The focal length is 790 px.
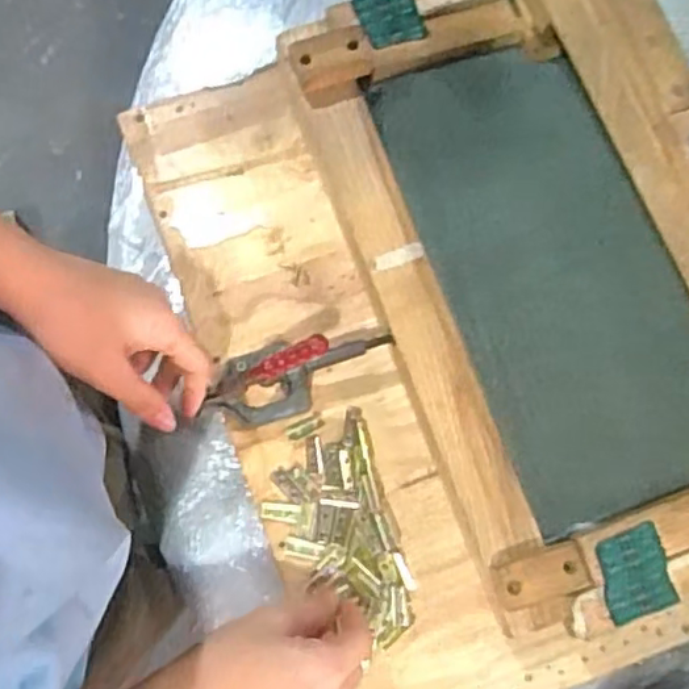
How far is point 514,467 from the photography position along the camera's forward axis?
55.3cm

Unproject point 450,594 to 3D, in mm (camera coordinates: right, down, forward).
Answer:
(77, 184, 570)

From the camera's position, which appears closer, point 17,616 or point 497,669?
point 17,616

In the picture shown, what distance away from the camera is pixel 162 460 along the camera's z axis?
61.4cm

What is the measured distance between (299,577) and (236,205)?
29.4 centimetres

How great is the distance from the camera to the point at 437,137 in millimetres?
605

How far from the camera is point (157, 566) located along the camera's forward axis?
2.001 feet

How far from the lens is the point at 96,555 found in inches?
15.39

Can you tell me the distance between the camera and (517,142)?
23.55 inches

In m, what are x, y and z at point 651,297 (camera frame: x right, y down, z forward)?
(0.212, -0.031, 0.558)

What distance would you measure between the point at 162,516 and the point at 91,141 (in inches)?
46.40

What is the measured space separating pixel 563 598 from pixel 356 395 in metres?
0.207

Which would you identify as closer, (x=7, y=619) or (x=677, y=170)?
(x=7, y=619)

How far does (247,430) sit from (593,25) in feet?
1.225

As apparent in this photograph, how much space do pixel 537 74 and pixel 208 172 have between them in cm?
26.3

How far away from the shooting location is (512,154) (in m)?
0.596

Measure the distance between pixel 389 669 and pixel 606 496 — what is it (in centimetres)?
19.6

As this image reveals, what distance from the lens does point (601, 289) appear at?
1.845ft

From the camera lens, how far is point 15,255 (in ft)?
1.500

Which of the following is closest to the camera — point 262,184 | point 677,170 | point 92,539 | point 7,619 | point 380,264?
point 7,619

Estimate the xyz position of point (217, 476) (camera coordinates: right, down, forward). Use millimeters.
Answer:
(-98, 103, 604)

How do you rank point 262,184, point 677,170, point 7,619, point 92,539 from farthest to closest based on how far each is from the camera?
1. point 262,184
2. point 677,170
3. point 92,539
4. point 7,619

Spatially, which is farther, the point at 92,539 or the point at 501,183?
the point at 501,183
